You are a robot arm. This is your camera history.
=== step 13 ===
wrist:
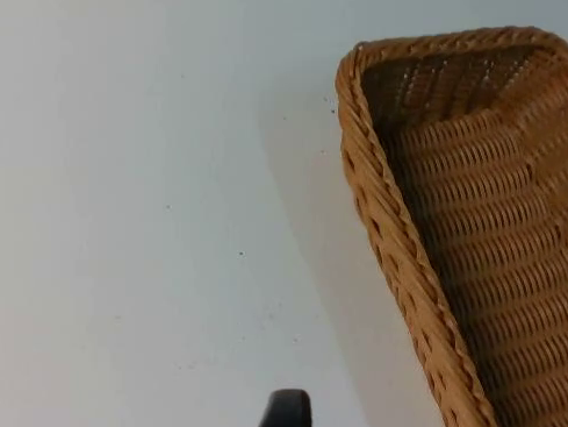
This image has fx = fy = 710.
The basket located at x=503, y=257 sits 46.9 centimeters from the camera.
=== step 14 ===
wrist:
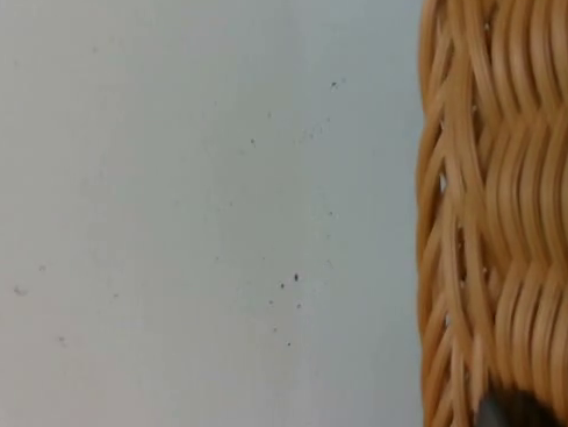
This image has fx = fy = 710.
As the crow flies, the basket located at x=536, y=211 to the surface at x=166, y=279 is 16.0 centimeters.
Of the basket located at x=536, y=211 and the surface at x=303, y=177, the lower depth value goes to the basket located at x=536, y=211.
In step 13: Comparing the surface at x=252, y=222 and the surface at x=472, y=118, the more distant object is the surface at x=472, y=118.
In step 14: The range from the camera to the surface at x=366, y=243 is 26.8 centimeters.
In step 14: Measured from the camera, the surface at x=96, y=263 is 23.5 centimeters away.
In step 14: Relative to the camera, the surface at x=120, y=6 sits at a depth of 23.5 centimeters.
